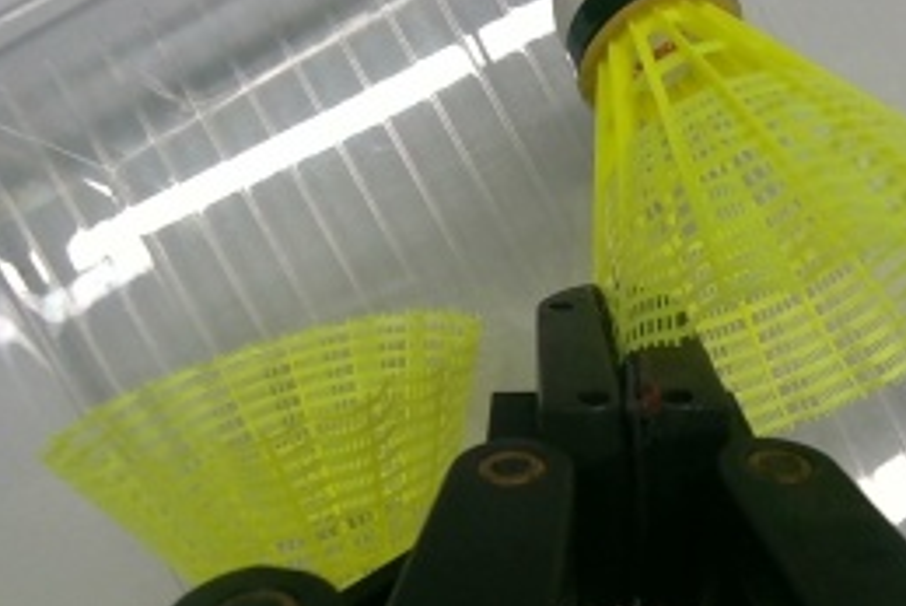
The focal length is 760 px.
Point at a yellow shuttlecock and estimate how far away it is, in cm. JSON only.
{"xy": [806, 239], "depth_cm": 9.8}
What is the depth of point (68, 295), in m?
0.150
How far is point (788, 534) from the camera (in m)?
0.070
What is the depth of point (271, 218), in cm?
15.0
